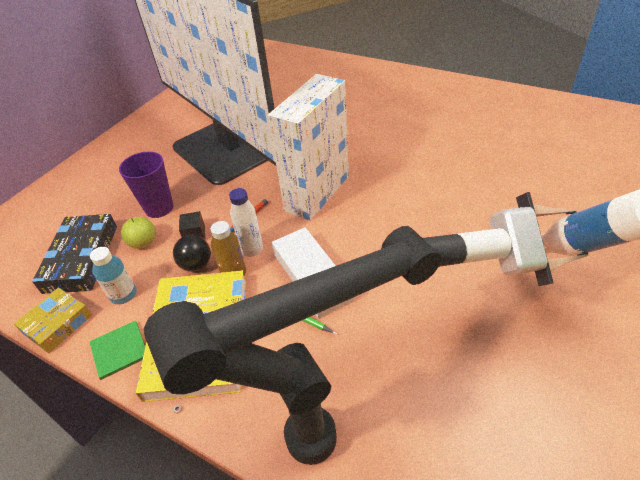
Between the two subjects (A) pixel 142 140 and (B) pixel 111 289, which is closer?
(B) pixel 111 289

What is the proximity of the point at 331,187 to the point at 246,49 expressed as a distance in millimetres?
314

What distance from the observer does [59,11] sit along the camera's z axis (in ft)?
3.463

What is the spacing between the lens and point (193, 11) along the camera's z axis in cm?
89.2

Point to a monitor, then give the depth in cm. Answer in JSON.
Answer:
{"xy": [215, 80], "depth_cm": 97.1}

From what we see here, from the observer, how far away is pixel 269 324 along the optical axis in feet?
1.466

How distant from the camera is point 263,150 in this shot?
37.93 inches

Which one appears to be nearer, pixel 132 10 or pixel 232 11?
pixel 232 11

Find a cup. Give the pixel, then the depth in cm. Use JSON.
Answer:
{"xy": [148, 185], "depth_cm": 93.5}

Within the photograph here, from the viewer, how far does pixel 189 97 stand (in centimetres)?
113.3

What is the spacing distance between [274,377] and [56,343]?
501 millimetres

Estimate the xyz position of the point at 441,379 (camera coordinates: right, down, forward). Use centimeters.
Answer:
(17.7, 20.3, 71.1)

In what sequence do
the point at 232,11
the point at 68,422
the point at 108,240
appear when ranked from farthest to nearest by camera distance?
1. the point at 68,422
2. the point at 108,240
3. the point at 232,11

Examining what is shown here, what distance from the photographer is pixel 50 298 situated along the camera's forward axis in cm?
83.4

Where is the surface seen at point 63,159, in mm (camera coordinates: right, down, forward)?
(-616, -193, 1173)

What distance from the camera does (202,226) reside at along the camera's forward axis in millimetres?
944

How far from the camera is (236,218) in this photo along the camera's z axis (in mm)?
842

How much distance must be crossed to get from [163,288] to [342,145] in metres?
0.436

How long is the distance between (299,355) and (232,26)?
566 mm
